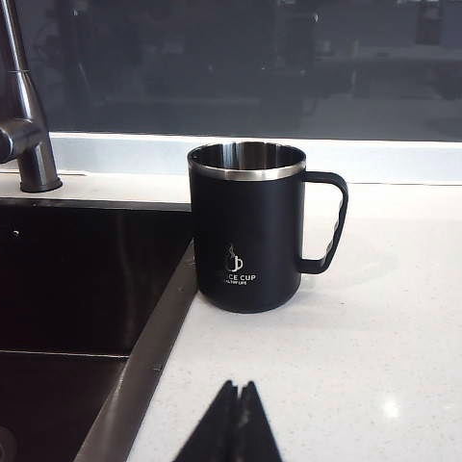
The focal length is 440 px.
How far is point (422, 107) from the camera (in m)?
0.583
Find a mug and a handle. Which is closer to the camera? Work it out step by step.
Mug: pixel (248, 183), depth ≈ 27.7 cm
Handle: pixel (312, 267), depth ≈ 33.7 cm
Compare the depths: 27.7 < 33.7
Closer to the camera: mug
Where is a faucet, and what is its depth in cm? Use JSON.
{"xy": [19, 139], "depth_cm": 49.7}
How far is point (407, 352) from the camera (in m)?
0.284
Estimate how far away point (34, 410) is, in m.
0.249
